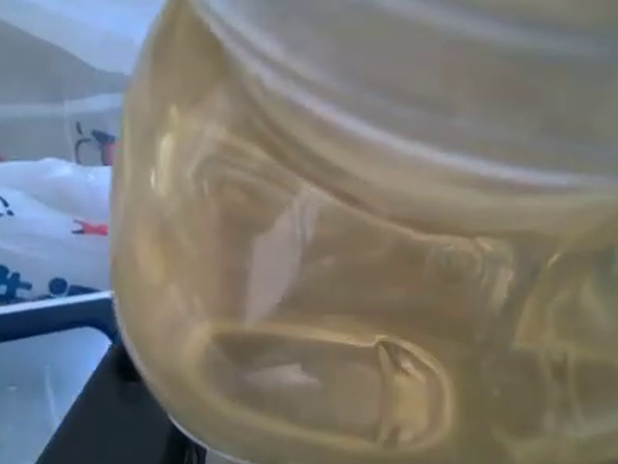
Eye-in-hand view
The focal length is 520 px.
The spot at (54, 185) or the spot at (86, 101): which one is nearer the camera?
the spot at (54, 185)
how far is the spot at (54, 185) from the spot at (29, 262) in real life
38 millimeters
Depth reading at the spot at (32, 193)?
240 millimeters
